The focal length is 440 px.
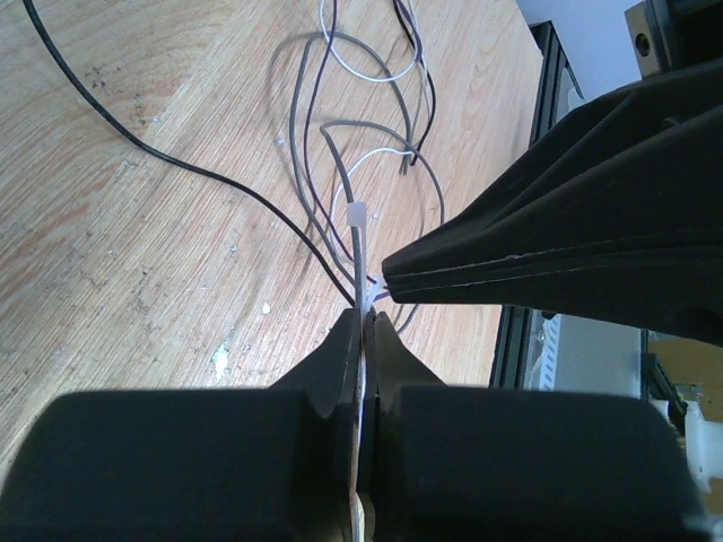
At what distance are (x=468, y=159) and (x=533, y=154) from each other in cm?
28.9

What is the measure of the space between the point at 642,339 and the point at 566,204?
87.3 centimetres

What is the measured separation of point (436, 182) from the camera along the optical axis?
1.168 ft

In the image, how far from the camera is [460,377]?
0.354 m

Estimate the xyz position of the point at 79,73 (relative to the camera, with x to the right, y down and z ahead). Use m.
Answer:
(-0.113, -0.079, 0.175)

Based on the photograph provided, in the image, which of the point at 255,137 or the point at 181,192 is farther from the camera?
the point at 255,137

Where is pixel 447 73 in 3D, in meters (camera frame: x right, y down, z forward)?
(0.077, -0.177, 0.393)

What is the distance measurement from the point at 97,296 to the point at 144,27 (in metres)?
0.121

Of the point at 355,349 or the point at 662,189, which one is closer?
the point at 662,189

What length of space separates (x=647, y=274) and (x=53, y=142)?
0.642 ft

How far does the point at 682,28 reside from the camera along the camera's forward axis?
107mm

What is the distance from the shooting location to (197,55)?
21.3cm

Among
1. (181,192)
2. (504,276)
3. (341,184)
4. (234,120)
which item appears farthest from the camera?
(341,184)

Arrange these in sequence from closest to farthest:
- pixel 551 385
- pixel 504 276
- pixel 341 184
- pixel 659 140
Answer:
pixel 659 140
pixel 504 276
pixel 341 184
pixel 551 385

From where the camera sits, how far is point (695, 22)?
105 mm

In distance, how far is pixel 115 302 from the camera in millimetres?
176

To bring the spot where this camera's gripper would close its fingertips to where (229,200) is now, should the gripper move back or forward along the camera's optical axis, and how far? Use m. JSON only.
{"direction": "forward", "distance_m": 0.069}

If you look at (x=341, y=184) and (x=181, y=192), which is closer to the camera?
(x=181, y=192)

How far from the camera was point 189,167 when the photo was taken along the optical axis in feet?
0.656

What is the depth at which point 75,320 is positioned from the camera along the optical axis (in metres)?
0.165

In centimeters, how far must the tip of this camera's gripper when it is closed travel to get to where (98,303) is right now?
9.9

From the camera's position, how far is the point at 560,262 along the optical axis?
0.092 m

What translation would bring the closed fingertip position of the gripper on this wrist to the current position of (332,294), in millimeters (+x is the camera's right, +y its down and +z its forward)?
(-11, -5, 113)

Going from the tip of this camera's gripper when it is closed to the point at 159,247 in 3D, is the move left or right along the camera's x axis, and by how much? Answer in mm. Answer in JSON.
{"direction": "left", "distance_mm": 81}

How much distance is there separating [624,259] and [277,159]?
0.644 ft

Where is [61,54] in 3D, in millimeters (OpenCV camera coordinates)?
(-117, -85, 171)
